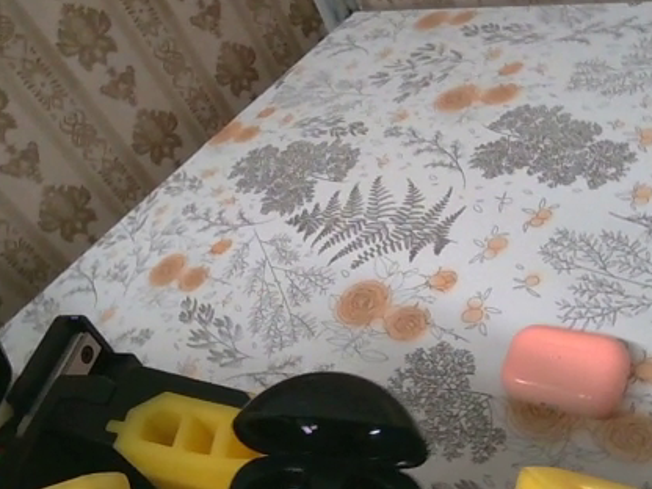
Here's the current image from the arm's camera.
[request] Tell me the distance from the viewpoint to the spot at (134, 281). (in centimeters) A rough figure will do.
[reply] Roughly 57 cm.
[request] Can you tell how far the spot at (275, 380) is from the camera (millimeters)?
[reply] Somewhere near 407 mm.
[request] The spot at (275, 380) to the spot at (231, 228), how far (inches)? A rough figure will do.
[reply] Around 8 in, point to point.
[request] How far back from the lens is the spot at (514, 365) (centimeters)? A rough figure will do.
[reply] Roughly 32 cm from the viewpoint.
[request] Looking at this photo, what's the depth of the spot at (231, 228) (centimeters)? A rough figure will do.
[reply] That's 56 cm.
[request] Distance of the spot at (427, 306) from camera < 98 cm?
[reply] yes
